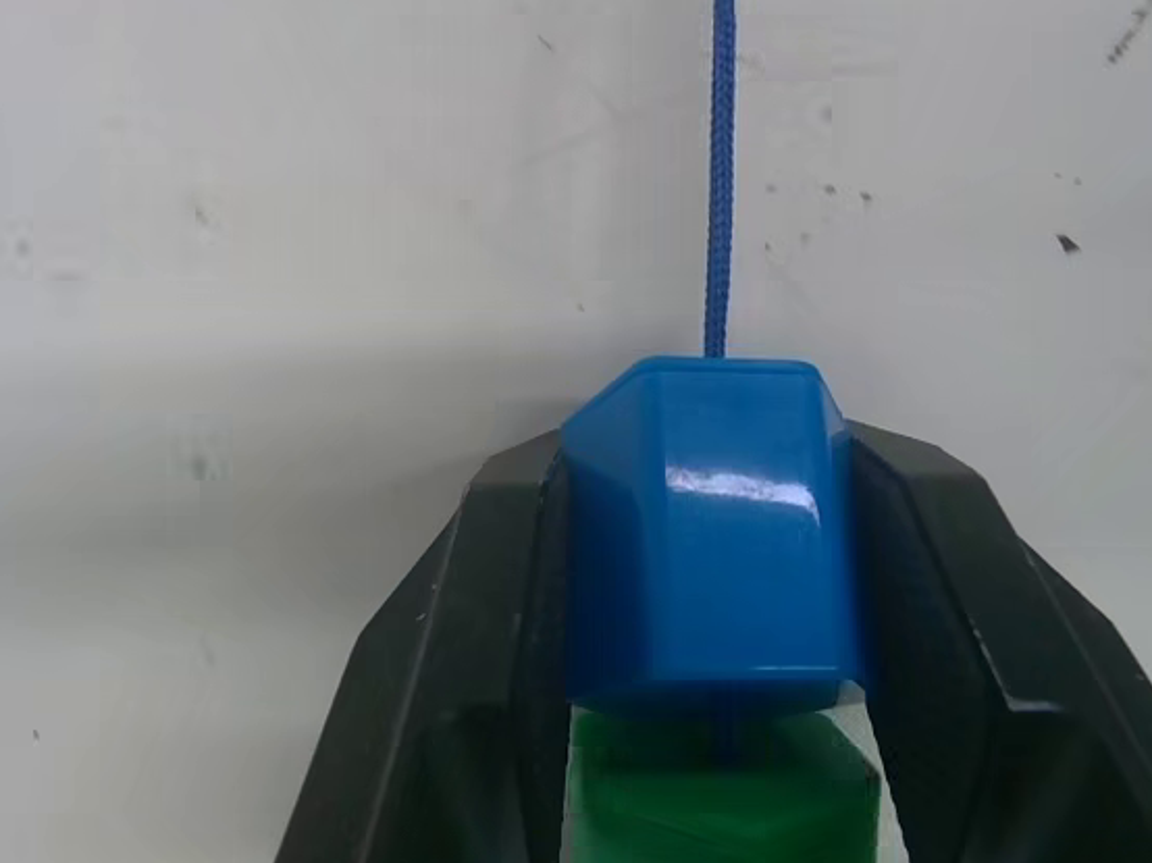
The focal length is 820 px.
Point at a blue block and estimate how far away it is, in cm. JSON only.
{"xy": [712, 529], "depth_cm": 7.6}
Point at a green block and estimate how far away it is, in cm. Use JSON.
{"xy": [720, 816], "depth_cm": 7.6}
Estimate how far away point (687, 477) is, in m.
0.078
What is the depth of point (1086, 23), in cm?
11.8
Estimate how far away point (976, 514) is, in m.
0.070
